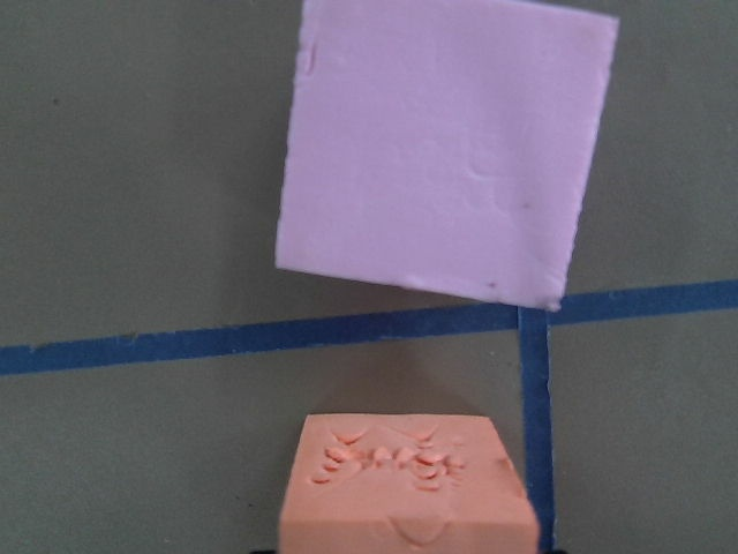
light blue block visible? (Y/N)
N
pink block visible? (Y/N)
Y
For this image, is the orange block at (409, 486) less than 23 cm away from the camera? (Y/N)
Y
